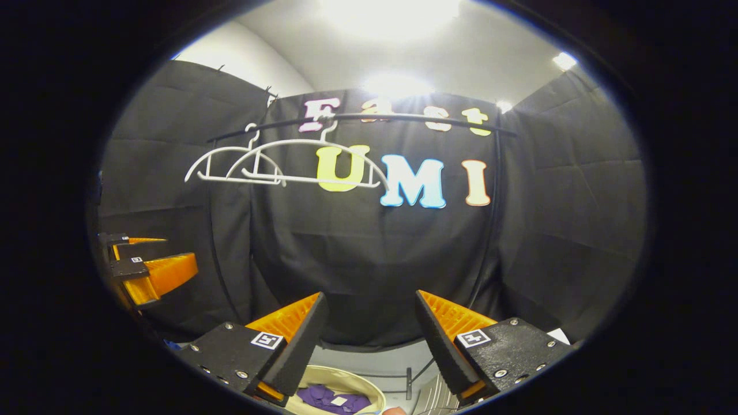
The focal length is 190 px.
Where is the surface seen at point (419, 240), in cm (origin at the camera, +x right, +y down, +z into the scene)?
(24.4, 16.4, 89.3)

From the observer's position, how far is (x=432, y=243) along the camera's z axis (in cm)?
88.6

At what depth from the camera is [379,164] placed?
3.204 ft

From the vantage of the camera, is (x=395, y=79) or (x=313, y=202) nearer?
(x=313, y=202)

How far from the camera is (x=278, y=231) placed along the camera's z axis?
915 millimetres

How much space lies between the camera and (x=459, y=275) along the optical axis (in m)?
0.948

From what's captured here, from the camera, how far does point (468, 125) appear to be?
343 mm

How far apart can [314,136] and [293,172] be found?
29.0cm

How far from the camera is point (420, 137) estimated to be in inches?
38.45

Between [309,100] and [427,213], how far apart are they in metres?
1.221

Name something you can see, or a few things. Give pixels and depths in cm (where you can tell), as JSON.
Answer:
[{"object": "black rail", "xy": [371, 116], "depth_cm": 37.2}, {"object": "bare hangers", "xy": [288, 165]}, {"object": "hamper", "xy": [369, 386]}]

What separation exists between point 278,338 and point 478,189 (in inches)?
41.84

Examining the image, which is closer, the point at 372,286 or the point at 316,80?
the point at 372,286

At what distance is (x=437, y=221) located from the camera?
0.897 metres

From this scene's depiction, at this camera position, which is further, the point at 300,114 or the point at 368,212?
the point at 300,114

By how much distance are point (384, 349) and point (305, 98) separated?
7.404 feet

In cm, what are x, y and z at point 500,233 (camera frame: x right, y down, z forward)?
(71.8, 13.8, 84.1)

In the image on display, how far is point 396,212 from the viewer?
0.905 m
